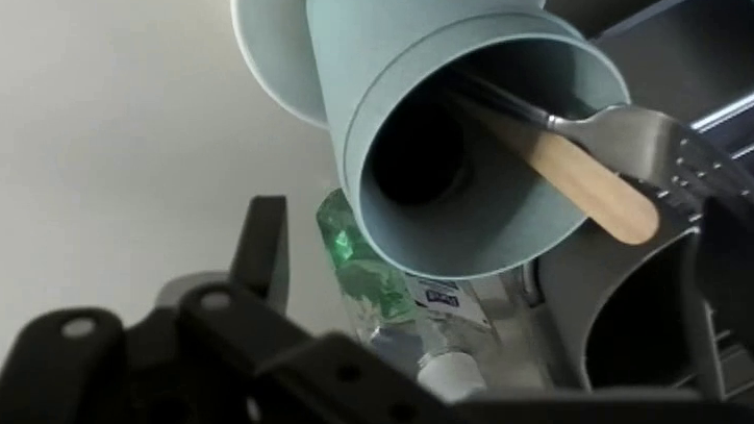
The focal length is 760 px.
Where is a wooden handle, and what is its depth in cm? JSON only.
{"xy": [612, 202], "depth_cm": 20.3}
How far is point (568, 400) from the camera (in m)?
0.096
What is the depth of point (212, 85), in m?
0.353
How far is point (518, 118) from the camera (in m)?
0.230
